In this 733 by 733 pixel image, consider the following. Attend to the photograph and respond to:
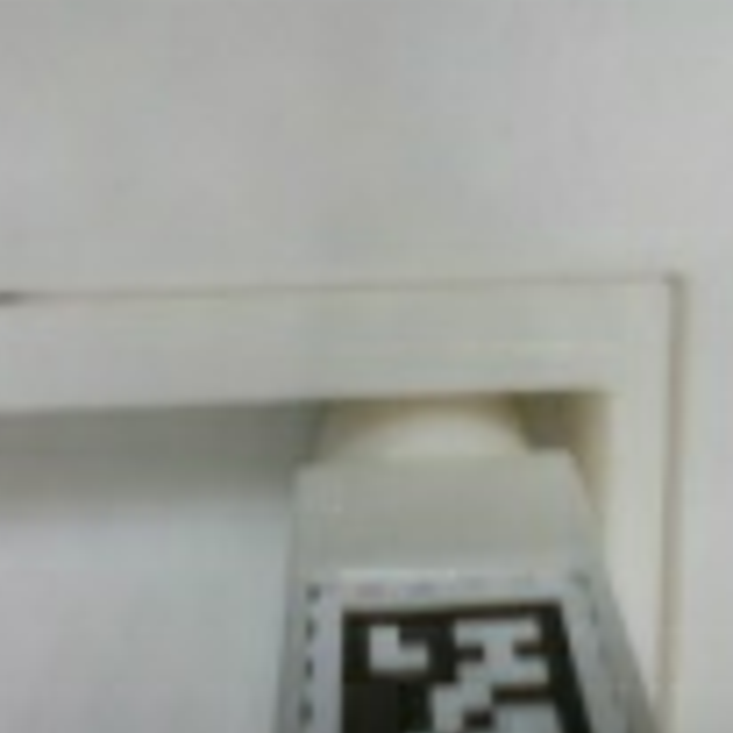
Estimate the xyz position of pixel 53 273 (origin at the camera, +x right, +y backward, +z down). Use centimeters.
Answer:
(-3.3, -12.0, -0.5)

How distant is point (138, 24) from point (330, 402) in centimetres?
3.2

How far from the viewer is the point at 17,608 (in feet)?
0.497

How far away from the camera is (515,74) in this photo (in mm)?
117

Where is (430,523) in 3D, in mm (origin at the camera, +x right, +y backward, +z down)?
(6, -98, 8)

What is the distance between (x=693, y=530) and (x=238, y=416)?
0.193 ft

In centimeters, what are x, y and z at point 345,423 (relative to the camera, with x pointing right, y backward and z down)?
(-0.2, -12.8, 0.4)

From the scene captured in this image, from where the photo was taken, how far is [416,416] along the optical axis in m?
0.125

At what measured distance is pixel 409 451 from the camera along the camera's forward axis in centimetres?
12.4

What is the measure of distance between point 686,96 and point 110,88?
0.197ft

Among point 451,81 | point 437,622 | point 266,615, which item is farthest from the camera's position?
point 266,615

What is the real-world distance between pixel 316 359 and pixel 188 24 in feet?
0.077

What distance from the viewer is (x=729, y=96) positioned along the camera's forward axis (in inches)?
4.66

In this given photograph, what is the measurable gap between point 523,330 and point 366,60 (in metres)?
0.024

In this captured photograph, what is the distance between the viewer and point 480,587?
91 millimetres

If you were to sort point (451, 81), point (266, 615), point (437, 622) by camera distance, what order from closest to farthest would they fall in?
1. point (437, 622)
2. point (451, 81)
3. point (266, 615)

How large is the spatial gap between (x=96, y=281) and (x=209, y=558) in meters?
0.038

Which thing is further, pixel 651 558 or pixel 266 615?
pixel 266 615

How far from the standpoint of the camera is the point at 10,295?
0.120 meters

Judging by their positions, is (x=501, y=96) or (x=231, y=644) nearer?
(x=501, y=96)

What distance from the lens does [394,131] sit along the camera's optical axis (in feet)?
0.387

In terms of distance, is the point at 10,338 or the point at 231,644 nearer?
the point at 10,338

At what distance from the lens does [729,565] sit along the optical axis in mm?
125
